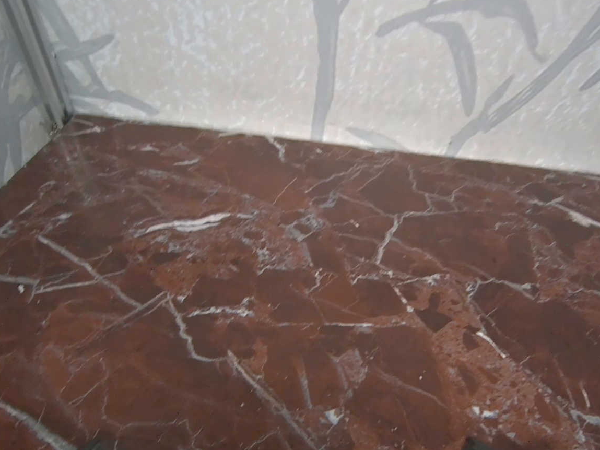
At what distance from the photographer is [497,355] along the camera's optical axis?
294 millimetres

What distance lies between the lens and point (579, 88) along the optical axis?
1.629 feet

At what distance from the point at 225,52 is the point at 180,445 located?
17.43 inches

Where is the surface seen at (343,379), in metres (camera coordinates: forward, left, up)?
(0.264, -0.033, -0.112)

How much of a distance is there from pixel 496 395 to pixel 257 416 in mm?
184

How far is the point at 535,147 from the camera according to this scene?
1.789ft

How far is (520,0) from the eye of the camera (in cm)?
44.4

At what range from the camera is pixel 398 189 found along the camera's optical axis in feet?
1.476

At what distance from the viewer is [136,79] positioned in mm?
515

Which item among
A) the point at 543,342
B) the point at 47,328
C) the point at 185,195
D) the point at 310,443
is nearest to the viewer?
the point at 310,443

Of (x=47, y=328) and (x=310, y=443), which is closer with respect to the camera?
(x=310, y=443)

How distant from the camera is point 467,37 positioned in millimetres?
468

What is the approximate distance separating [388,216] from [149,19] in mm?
384

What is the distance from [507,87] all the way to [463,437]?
17.06 inches

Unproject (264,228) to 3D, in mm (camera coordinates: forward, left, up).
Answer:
(375, 39, -5)

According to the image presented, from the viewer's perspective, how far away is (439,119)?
52.9cm

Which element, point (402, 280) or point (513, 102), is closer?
point (402, 280)

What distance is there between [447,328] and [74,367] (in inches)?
11.97

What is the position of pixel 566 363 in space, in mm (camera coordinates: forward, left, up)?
(295, -222, -109)

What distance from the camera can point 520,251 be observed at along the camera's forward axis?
390 millimetres

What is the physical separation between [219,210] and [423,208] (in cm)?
23.8

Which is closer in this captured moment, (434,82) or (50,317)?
(50,317)

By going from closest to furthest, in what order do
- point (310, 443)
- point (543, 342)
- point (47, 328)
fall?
point (310, 443) → point (47, 328) → point (543, 342)
